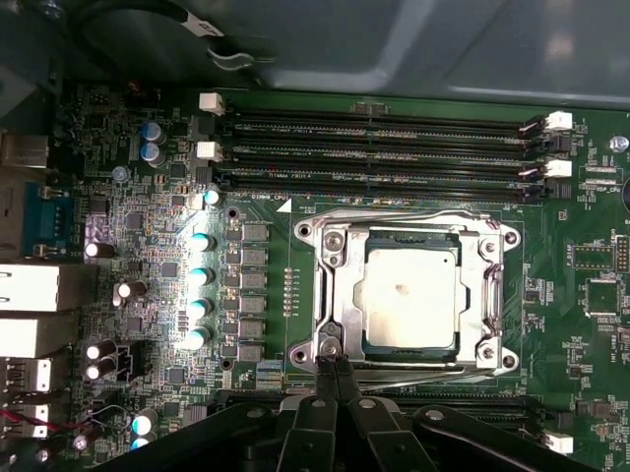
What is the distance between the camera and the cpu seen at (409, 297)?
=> 0.170m
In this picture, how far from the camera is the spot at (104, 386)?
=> 0.171m
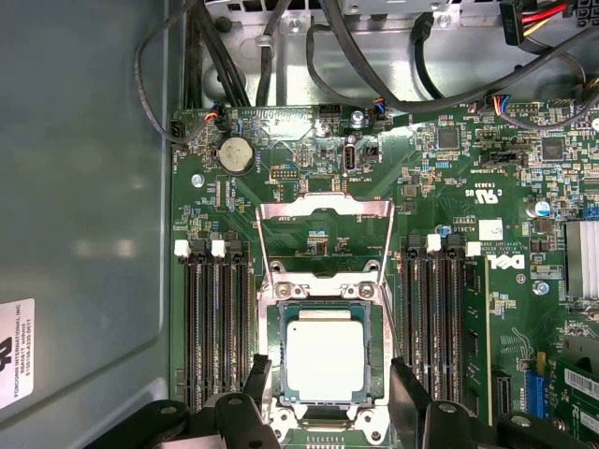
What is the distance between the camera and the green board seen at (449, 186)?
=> 0.215m
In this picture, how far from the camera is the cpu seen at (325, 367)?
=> 0.207m
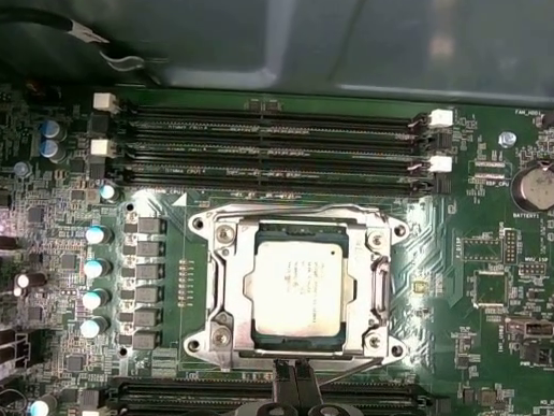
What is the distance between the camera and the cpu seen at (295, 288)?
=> 0.192m
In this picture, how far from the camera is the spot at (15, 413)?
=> 0.187m
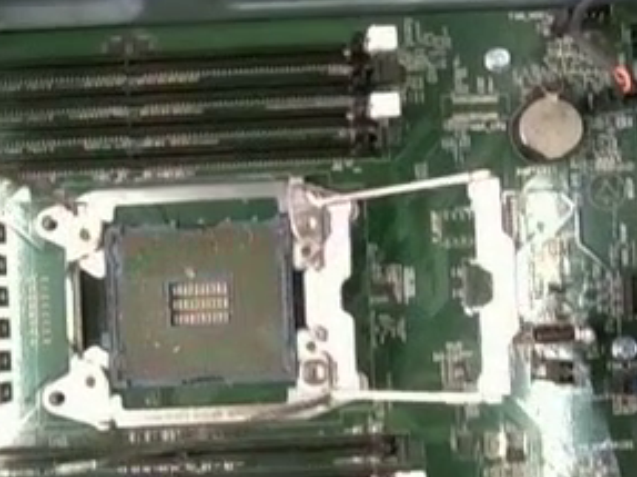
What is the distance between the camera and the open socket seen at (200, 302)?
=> 0.278m
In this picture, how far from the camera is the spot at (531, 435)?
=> 0.286m
